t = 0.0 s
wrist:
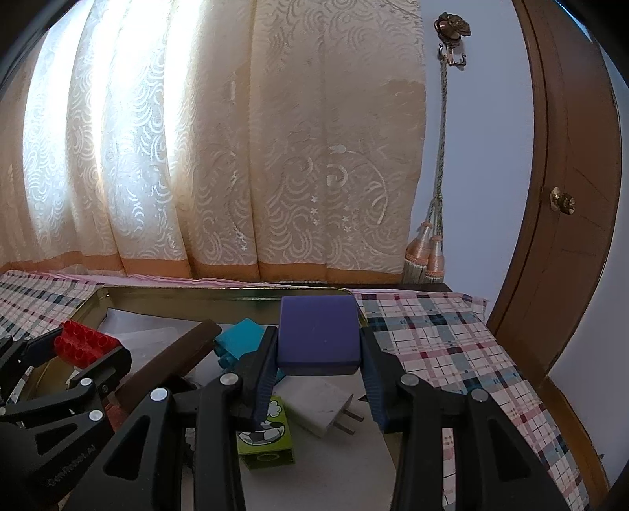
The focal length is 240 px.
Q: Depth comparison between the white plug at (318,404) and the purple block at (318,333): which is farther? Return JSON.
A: {"estimate": "white plug"}
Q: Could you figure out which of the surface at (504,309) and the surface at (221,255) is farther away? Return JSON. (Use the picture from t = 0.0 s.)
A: {"estimate": "surface at (504,309)"}
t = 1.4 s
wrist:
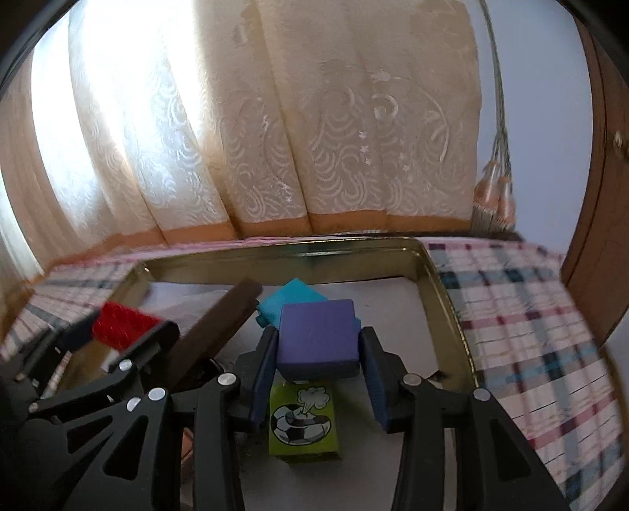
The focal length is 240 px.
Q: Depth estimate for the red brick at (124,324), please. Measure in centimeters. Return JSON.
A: {"estimate_cm": 10.4}
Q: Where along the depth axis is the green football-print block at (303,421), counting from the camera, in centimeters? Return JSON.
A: {"estimate_cm": 9.5}
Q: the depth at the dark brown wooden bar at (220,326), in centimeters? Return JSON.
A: {"estimate_cm": 13.0}
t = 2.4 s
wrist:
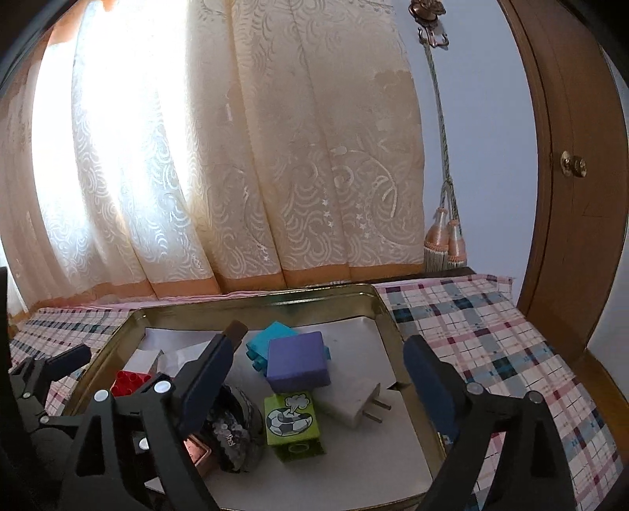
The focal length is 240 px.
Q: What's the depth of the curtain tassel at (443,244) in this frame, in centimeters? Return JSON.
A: {"estimate_cm": 34.8}
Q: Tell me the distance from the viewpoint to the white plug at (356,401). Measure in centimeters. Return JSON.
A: {"estimate_cm": 14.2}
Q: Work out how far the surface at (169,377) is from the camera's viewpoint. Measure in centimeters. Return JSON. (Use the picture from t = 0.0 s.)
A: {"estimate_cm": 11.7}
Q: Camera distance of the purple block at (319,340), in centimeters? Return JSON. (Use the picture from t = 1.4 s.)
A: {"estimate_cm": 10.9}
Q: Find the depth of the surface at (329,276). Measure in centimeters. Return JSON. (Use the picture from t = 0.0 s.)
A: {"estimate_cm": 33.9}
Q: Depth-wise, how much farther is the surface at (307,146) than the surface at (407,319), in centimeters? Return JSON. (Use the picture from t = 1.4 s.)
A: {"estimate_cm": 6.0}
